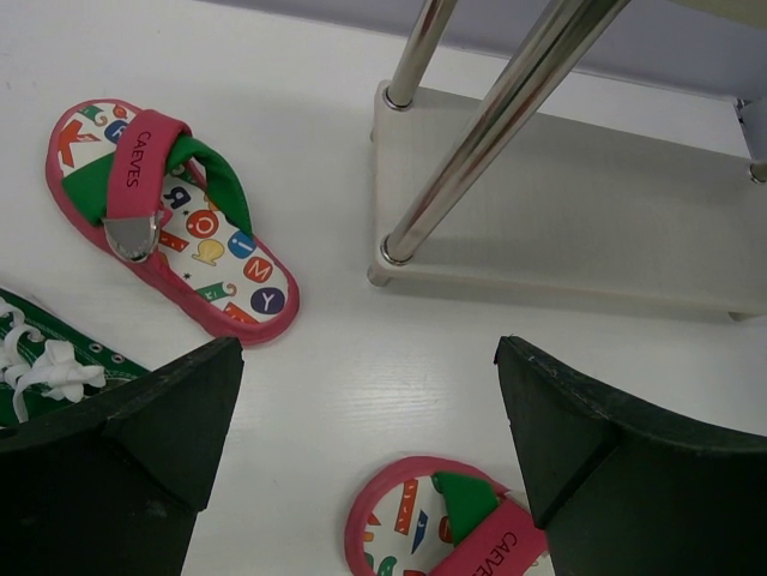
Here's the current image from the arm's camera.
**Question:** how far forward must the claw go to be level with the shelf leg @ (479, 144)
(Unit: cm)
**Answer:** 14 centimeters

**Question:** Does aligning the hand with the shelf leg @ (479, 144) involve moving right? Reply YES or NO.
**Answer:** YES

